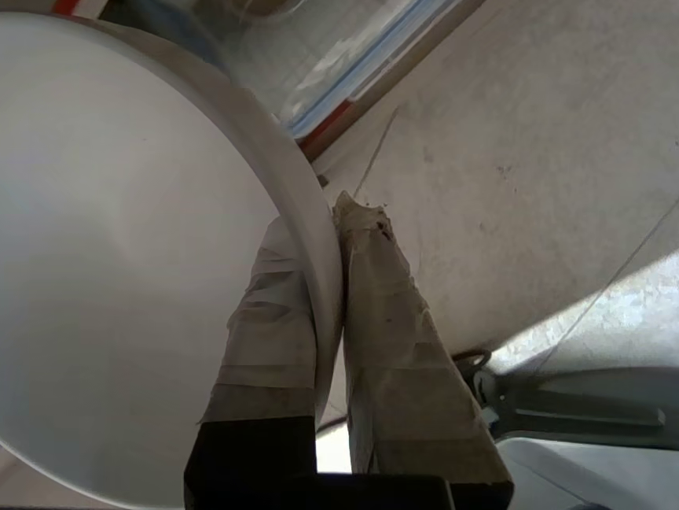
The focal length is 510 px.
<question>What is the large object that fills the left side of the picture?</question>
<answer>It is a round white dish, such as a plate or shallow bowl.</answer>
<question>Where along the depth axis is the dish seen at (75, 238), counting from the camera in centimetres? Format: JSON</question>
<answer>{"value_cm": 14.2}</answer>
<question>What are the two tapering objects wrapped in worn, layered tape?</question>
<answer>The gripper's fingers</answer>
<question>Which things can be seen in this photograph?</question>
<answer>The photograph shows a round white dish, two tape-wrapped gripper fingers, a pale floor, a clear container or package with blue and red edging, and a dark grey and white object at the lower right.</answer>
